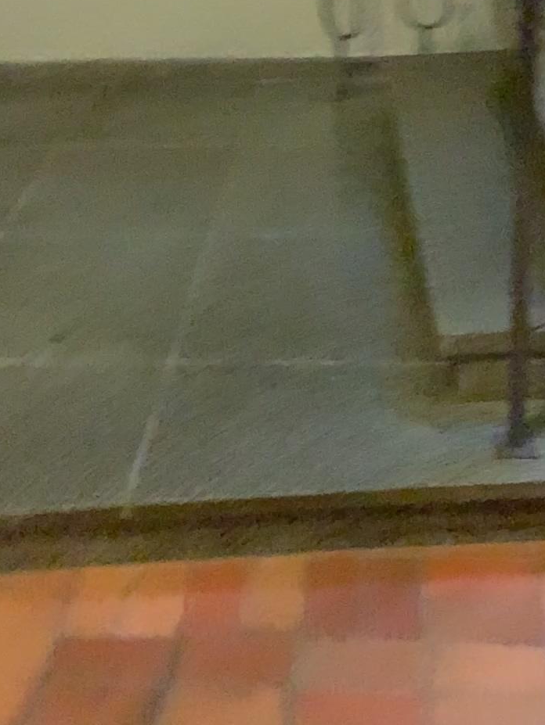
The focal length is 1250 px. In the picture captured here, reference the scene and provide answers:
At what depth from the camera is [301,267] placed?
9.56 feet

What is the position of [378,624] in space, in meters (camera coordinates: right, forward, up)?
(0.18, 2.16, -0.43)

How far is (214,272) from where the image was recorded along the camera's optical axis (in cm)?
291

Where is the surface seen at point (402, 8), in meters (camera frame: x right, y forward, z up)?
(0.41, 3.89, 1.13)

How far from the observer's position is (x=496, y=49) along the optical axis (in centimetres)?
382

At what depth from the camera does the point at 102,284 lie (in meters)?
2.90

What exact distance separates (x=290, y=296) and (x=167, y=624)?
0.87 m

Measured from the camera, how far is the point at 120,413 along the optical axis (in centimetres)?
247

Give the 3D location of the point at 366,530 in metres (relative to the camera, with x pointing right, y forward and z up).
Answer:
(0.17, 2.32, -0.30)

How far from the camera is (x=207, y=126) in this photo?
368 centimetres

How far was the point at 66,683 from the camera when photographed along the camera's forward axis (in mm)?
2108

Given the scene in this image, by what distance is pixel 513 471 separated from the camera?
2.25m

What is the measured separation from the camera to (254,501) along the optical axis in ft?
7.50
